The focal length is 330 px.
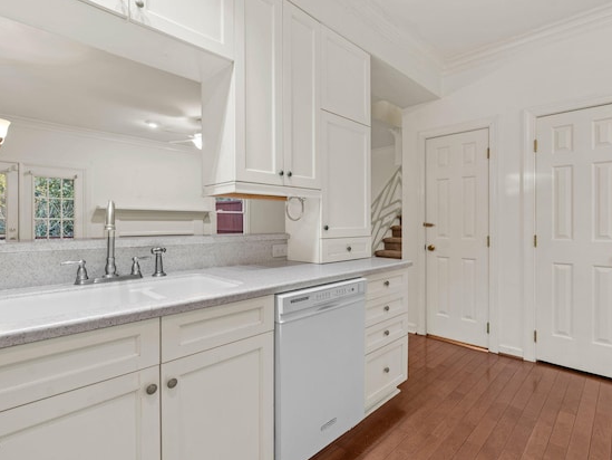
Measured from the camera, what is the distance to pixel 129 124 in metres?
1.82

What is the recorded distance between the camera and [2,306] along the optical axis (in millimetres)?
1286

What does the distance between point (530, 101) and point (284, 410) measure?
9.87ft

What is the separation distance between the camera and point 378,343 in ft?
6.68

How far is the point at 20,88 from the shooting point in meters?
1.52

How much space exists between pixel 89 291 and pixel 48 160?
647mm

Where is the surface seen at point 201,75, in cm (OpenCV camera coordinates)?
(-57, -84, 182)

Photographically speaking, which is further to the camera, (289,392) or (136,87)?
(136,87)

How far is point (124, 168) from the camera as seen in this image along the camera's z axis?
1.79m

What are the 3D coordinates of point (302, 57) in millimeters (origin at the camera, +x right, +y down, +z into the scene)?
(-18, -1046, 2015)

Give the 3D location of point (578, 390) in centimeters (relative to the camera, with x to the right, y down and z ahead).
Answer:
(193, 113, 229)

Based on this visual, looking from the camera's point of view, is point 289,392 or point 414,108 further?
point 414,108

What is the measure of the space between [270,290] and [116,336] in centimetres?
59

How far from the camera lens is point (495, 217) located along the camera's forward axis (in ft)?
9.61

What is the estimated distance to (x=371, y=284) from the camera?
2.00 metres

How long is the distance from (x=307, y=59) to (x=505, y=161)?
1.99 metres

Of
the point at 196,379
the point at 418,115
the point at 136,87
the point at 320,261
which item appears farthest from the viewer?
the point at 418,115

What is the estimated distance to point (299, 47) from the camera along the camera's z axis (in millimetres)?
1998

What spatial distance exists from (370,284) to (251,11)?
5.37 feet

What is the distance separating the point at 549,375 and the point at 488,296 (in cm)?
74

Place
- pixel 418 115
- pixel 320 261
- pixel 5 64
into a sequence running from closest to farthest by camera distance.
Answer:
pixel 5 64 < pixel 320 261 < pixel 418 115

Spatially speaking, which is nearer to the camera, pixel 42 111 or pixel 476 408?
pixel 42 111

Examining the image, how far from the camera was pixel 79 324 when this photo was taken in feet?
3.17
